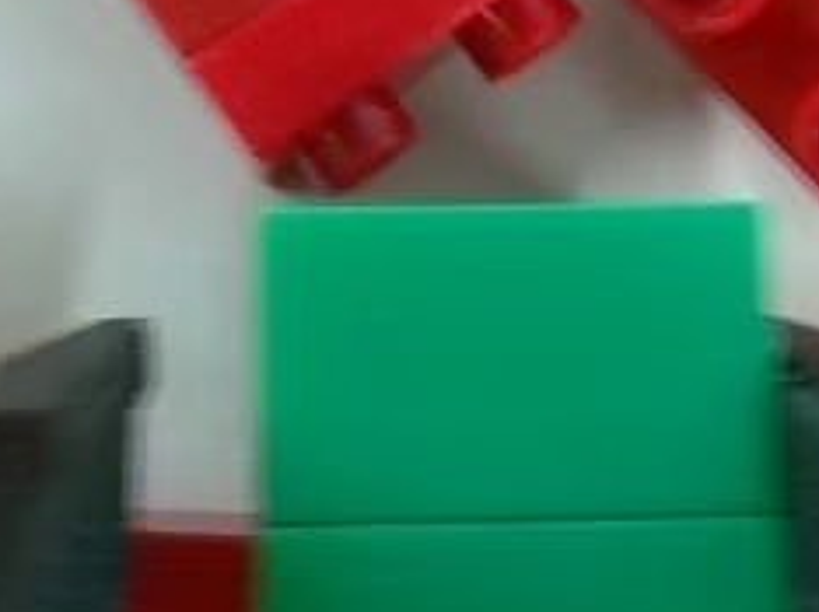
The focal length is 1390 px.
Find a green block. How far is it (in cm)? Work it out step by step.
Position in the image: (467, 361)
Opposite edges: (262, 367), (776, 354)
Apparent span = √((776 − 262)² + (367 − 354)²) = 514 px
True span ≈ 3.4 cm
Depth = focal length × true span / apparent span = 1390 × 3.4 / 514 = 9.2 cm
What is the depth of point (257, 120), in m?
0.099
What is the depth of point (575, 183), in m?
0.120
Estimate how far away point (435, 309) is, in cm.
9.1
